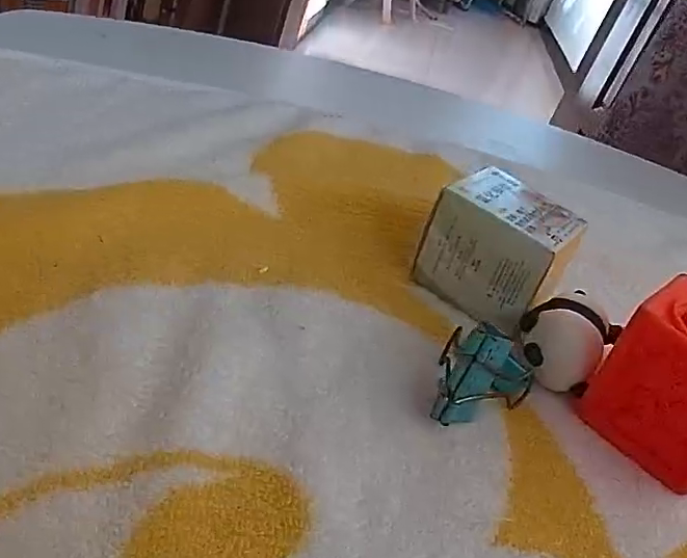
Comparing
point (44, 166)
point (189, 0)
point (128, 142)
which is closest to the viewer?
point (44, 166)

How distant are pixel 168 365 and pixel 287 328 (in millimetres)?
45

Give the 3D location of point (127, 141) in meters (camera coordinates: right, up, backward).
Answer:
(-0.110, 0.070, -0.304)

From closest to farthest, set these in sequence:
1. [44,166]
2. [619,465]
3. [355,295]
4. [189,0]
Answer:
[619,465] → [355,295] → [44,166] → [189,0]

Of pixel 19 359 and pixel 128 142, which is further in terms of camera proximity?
pixel 128 142

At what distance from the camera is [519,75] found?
3.159 metres

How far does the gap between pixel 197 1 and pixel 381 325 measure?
4.051 ft

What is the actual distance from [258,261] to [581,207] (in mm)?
221

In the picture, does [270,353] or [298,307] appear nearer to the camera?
[270,353]

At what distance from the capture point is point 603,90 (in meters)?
1.300

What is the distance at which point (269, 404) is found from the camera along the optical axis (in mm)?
191

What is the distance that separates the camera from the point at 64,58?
1.300ft

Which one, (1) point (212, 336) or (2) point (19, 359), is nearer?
(2) point (19, 359)

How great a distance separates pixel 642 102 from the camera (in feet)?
2.072

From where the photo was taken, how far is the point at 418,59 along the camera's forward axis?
9.430 feet

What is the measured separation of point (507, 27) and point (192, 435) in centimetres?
434.9

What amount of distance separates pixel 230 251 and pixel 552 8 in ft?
14.352

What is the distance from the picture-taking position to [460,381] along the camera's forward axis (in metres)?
0.193

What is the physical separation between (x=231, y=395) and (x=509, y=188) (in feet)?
0.457

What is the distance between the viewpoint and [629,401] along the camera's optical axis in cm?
20.4

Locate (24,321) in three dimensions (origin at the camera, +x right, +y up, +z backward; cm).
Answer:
(-10.7, -0.9, -19.4)

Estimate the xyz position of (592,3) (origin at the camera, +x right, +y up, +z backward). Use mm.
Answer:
(1308, 1643, -3250)

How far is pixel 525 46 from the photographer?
3726 millimetres
